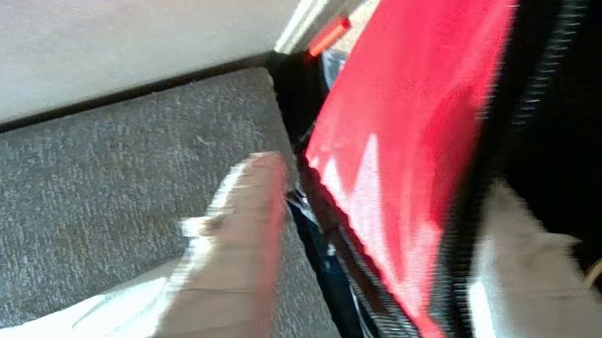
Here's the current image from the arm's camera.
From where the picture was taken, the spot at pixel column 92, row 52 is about 47 centimeters away.
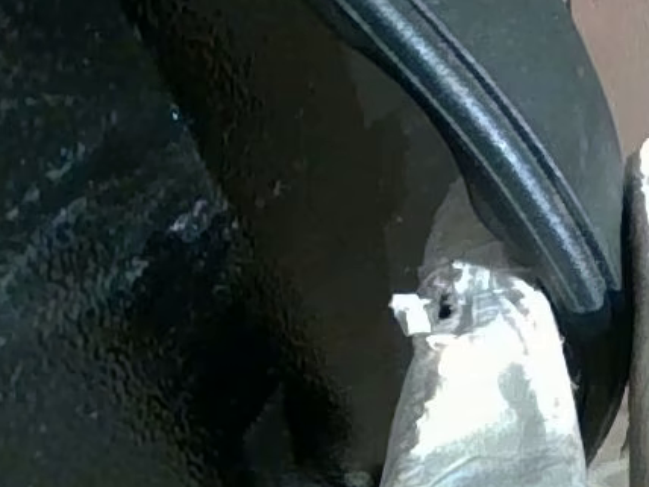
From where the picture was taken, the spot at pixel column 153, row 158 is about 12 centimeters away.
